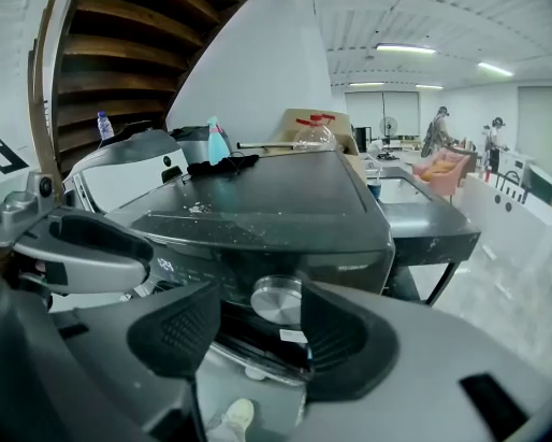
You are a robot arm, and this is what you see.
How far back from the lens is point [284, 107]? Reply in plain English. Roughly 126.2 cm from the viewpoint.
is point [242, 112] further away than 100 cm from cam Yes
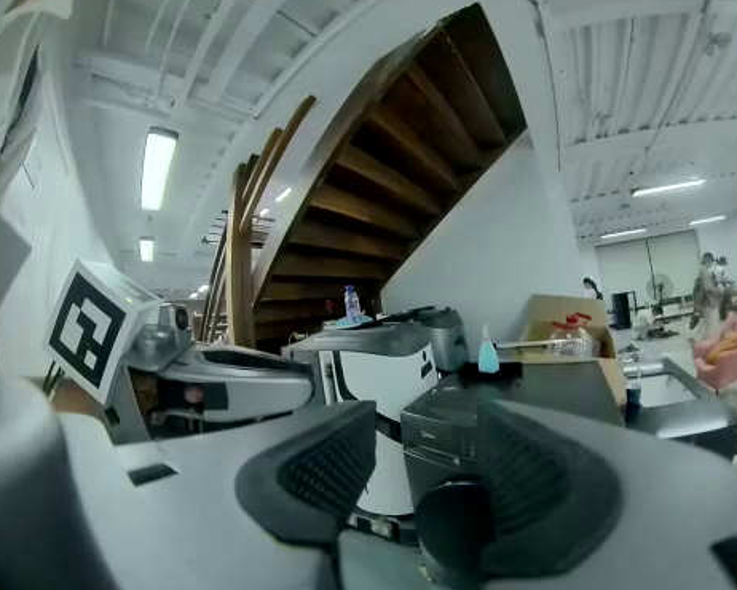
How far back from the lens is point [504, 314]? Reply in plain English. Roughly 173.0 cm from the viewpoint.
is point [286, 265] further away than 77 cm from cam Yes
